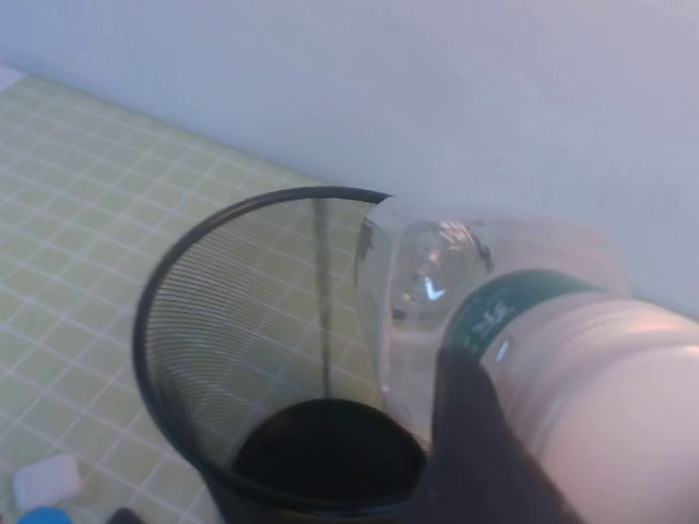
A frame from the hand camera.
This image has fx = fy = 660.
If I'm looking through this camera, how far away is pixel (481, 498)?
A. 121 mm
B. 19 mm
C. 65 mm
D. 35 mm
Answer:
C. 65 mm
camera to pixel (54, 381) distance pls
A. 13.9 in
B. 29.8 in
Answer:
B. 29.8 in
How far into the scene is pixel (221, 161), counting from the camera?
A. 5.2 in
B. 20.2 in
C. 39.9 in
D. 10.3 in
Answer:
C. 39.9 in
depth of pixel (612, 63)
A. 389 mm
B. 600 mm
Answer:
B. 600 mm
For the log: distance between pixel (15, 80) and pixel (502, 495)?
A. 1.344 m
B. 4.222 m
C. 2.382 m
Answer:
A. 1.344 m
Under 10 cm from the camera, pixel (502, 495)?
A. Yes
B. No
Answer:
A. Yes
